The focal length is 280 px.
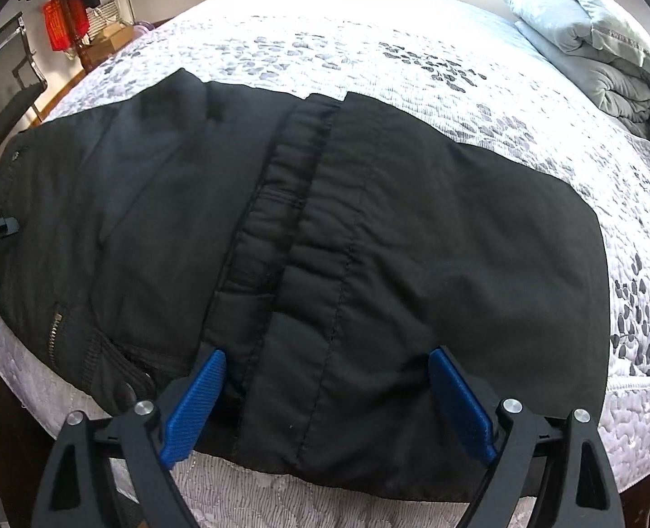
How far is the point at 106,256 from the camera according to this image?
0.387 ft

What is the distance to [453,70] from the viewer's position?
32.5cm

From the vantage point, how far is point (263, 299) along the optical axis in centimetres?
12.0

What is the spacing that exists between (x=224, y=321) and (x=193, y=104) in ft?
0.494

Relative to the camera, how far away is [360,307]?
11.7 cm

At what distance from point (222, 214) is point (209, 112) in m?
0.087

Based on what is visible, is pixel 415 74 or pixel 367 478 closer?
pixel 367 478

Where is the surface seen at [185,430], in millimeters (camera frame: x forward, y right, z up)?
(69, -45, -52)

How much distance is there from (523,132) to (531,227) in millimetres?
232

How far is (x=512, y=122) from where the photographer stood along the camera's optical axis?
268 mm

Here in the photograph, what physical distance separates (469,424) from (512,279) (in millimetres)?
90

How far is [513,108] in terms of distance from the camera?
11.45 inches

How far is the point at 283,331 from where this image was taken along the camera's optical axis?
0.114 meters

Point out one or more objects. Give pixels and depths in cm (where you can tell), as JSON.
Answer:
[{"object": "quilted grey-patterned cover", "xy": [373, 46], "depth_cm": 33.7}, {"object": "red bag", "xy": [61, 23]}, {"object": "folded grey duvet", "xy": [599, 41]}, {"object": "pants", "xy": [418, 236]}, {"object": "metal-framed chair", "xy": [7, 96]}, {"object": "zipper", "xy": [56, 322]}]

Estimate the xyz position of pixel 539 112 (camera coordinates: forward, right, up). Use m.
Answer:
(0.307, 0.356, 0.257)

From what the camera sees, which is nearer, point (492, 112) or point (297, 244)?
point (297, 244)

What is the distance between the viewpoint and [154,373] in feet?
0.352

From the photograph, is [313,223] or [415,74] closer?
[313,223]
